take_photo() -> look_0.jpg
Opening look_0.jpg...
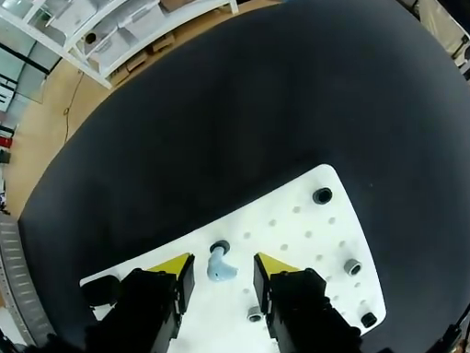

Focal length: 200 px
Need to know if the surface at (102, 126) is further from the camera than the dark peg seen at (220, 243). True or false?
True.
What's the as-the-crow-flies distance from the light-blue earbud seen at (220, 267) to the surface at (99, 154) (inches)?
7.2 inches.
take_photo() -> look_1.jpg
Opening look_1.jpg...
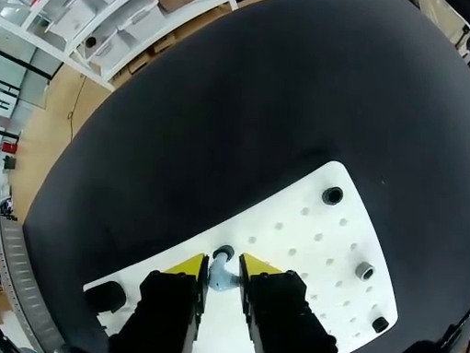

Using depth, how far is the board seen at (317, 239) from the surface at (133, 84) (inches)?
9.2 inches.
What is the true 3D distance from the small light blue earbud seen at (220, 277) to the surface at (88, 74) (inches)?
61.6 inches.
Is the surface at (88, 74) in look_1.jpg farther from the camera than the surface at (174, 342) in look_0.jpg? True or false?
True.
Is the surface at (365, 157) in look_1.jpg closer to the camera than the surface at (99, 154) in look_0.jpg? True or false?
True.
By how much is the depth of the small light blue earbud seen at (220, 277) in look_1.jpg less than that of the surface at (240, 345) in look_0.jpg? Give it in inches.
1.0 inches.
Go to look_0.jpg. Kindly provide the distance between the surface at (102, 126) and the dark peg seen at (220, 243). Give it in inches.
7.5 inches.
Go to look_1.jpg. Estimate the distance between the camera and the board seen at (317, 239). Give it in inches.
4.6 inches.
